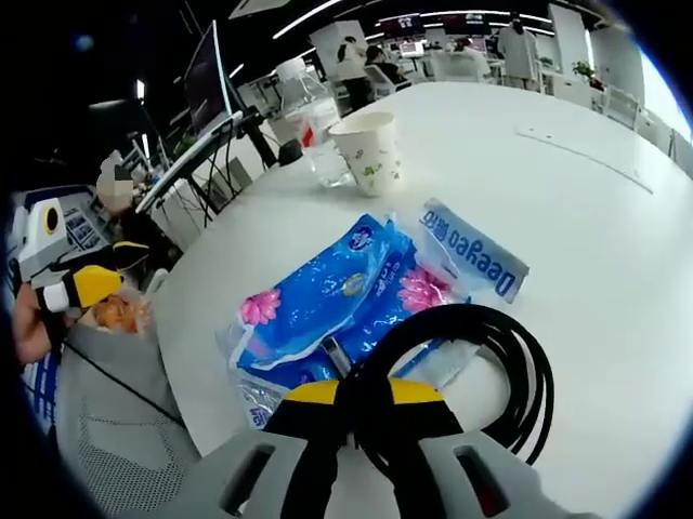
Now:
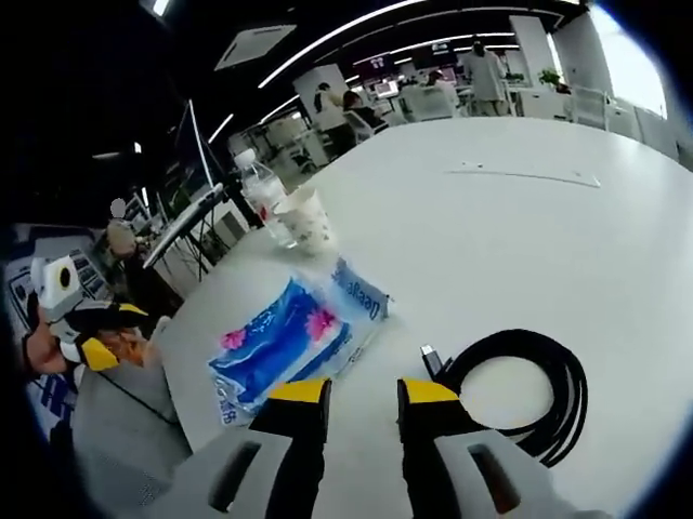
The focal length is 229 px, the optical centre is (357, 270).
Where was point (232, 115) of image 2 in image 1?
[242, 65]
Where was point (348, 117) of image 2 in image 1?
[368, 71]
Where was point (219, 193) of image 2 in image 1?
[237, 123]
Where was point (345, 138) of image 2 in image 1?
[363, 93]
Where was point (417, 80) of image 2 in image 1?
[441, 46]
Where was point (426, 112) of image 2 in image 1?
[450, 77]
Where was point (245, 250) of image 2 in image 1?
[268, 188]
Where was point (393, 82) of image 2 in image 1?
[419, 43]
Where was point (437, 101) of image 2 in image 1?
[466, 67]
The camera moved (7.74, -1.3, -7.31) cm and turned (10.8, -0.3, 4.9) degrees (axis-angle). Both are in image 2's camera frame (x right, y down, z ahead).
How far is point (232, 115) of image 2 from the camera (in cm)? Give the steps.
In image 1: (242, 65)
Lens distortion: too large to triangulate
Depth ≈ 359.3 cm
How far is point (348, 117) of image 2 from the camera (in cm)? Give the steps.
In image 1: (368, 71)
Lens distortion: too large to triangulate
Depth ≈ 226.0 cm
